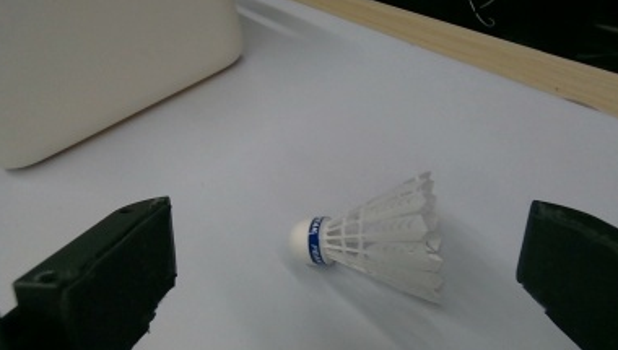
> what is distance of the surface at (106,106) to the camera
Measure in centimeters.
28.7 centimeters from the camera.
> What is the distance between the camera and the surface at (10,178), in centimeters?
Roughly 28.1 centimeters from the viewpoint.
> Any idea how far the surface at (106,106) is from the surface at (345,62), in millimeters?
Looks like 210 millimeters.
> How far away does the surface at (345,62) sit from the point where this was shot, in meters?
Depth: 0.334 meters.
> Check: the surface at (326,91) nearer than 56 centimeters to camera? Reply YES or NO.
YES.
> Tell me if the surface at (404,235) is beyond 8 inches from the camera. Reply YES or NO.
NO.
